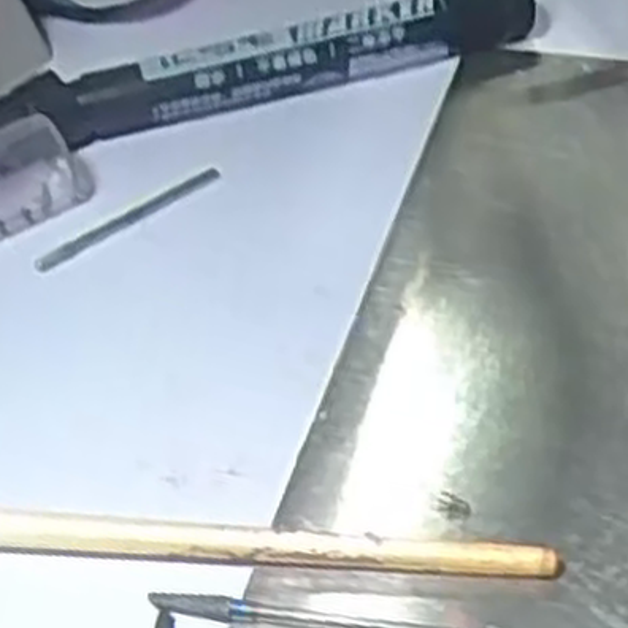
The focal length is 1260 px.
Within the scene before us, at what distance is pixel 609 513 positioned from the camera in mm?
203

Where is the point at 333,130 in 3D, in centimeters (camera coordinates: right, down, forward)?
(0.5, -4.2, 29.3)

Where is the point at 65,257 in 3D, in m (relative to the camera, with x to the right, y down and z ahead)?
(-0.051, -0.011, 0.263)

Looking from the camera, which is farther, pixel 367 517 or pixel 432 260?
pixel 432 260

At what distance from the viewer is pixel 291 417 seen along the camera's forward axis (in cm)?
22.7

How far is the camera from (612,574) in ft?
0.639

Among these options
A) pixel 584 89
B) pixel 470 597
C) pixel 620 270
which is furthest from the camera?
pixel 584 89

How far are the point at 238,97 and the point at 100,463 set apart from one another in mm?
105

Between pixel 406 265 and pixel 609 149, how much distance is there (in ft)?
0.186

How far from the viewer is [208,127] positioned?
292 mm

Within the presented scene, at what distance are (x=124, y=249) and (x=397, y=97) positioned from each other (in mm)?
77

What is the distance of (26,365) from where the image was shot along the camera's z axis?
9.62 inches

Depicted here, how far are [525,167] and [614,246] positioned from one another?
0.101 ft

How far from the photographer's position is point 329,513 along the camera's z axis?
0.209 meters

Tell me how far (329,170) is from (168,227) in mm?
40

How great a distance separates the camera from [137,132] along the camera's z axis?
0.956ft

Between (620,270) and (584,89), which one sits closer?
(620,270)

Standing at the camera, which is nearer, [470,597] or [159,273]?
[470,597]

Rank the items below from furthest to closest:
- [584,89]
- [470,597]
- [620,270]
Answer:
[584,89] > [620,270] > [470,597]

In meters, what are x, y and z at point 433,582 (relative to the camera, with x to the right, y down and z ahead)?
(0.019, 0.043, 0.197)

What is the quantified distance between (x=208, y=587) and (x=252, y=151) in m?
0.120

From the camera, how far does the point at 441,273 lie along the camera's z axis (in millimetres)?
249

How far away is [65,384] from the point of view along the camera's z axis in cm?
24.0
